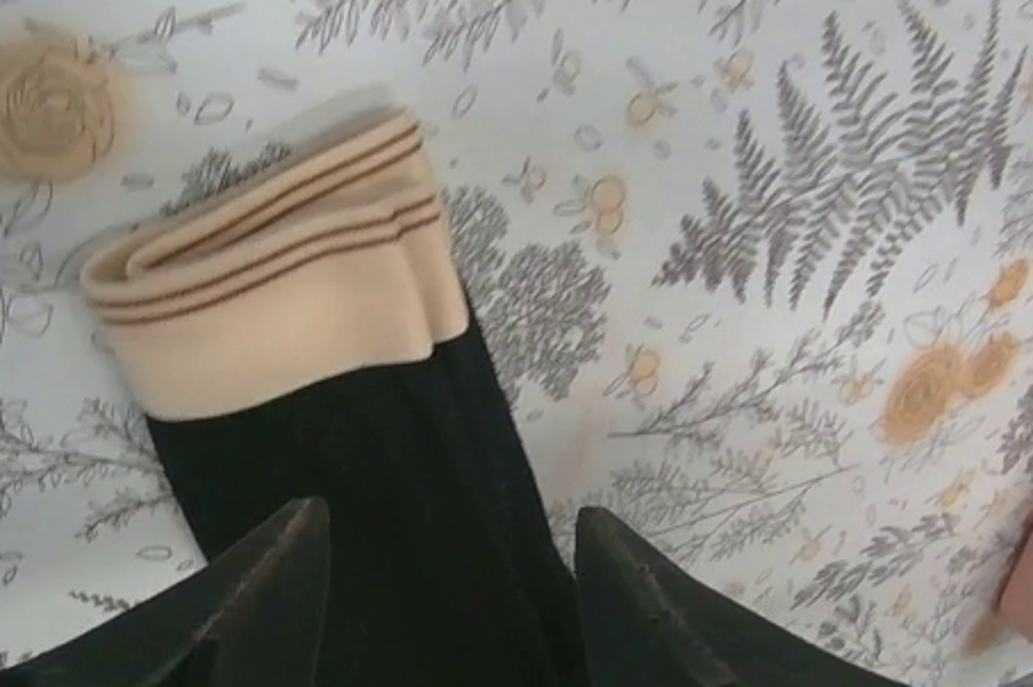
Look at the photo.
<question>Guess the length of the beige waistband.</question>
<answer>about 7.8 cm</answer>
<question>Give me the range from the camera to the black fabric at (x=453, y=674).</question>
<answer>about 29.1 cm</answer>
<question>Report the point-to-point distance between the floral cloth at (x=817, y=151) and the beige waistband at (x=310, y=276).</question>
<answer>about 17.2 cm</answer>
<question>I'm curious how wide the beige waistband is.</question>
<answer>about 4.9 cm</answer>
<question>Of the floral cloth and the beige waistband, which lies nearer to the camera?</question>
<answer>the beige waistband</answer>
